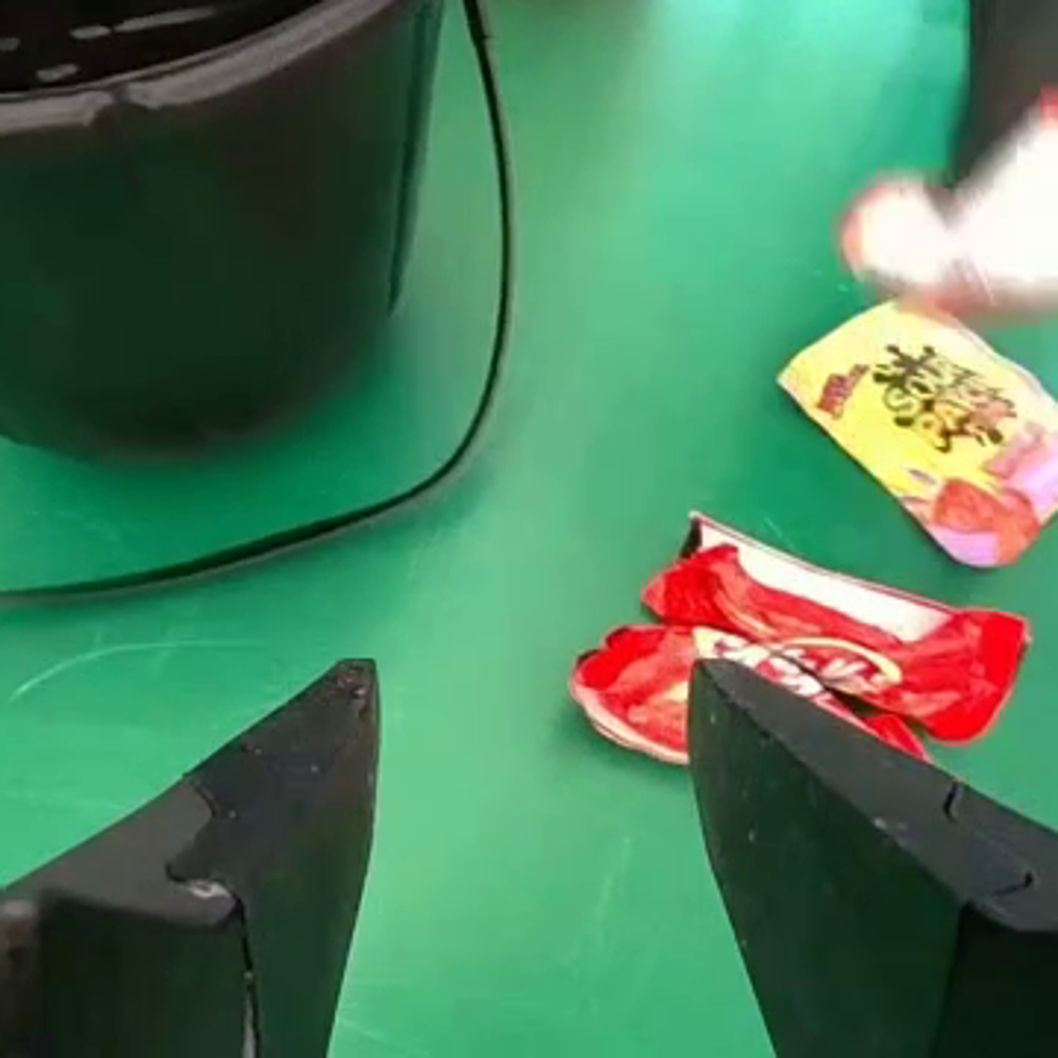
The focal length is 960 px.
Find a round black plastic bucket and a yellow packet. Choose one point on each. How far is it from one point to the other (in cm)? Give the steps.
Round black plastic bucket: at (95, 180), depth ~ 16.0 cm
Yellow packet: at (950, 424), depth ~ 27.2 cm
Offset in the image plane ~ 21.0 cm
Depth offset = 27.2 - 16.0 = 11.2 cm
Distance = sqrt(offset in the image plane**2 + depth offset**2) = sqrt(21.0**2 + 11.2**2) = 23.8 cm
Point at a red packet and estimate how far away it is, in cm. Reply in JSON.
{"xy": [918, 656], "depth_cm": 22.1}
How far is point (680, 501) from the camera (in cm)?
27.0
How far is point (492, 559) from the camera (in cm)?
26.0
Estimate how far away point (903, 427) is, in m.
0.273
